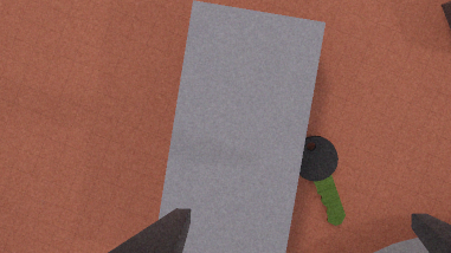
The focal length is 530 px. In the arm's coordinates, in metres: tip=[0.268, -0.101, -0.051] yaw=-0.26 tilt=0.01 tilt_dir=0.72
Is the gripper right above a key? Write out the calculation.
Key: pixel (321, 175)
Where the gripper would land: (288, 179)
Gap right in the image ≈ 0.018 m
Gap up in the image ≈ -0.007 m
Image right, in the arm's axes = (cos(yaw), sin(yaw)) = (cos(-0.26), sin(-0.26)) = (0.966, -0.257)
Image up, in the arm's axes = (-sin(yaw), cos(yaw)) = (0.257, 0.966)
Move = gap right × image right + gap up × image up = 0.018 × (0.966, -0.257) + (-0.007) × (0.257, 0.966) = (0.016, -0.011) m
Goal = tip + move = (0.268, -0.101) + (0.016, -0.011) = (0.284, -0.112) m
Length of the move = √(0.016² + (-0.011)²) = 0.019 m
Lined up (within 0.02 m)? 0.019 < 0.02, so yes
